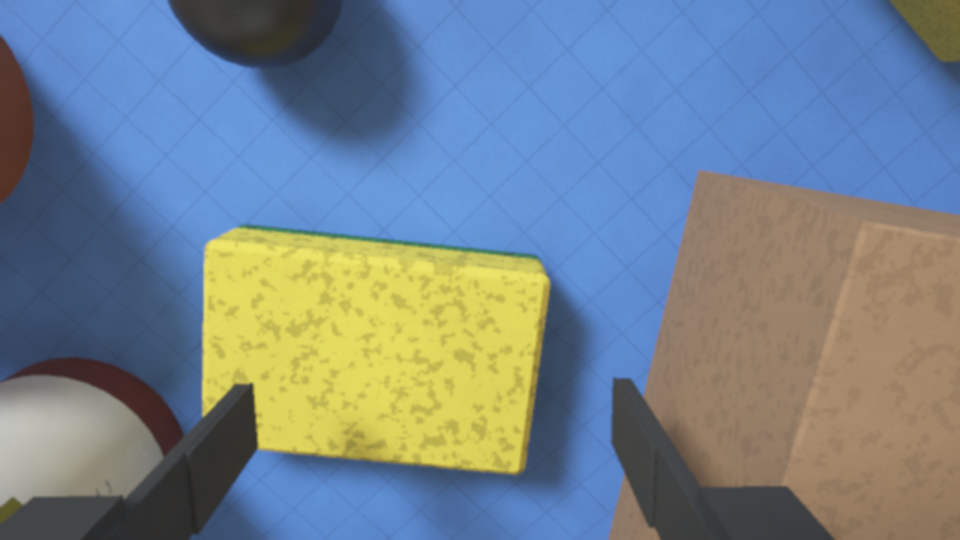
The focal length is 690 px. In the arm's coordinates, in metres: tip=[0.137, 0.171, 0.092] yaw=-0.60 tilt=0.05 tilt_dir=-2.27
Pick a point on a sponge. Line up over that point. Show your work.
Sponge: at (377, 345)
Where the gripper would land: (440, 366)
Gap right in the image ≈ -0.017 m
Gap up in the image ≈ 0.007 m
Image right, in the arm's axes = (cos(yaw), sin(yaw)) = (cos(-0.60), sin(-0.60)) = (0.825, -0.565)
Image up, in the arm's axes = (-sin(yaw), cos(yaw)) = (0.565, 0.825)
Move = gap right × image right + gap up × image up = -0.017 × (0.825, -0.565) + 0.007 × (0.565, 0.825) = (-0.010, 0.015) m
Target = tip + move = (0.137, 0.171) + (-0.010, 0.015) = (0.127, 0.186) m
Distance to move = √((-0.010)² + 0.015²) = 0.018 m
Lined up already (within 0.02 m)? 0.018 < 0.02, so yes
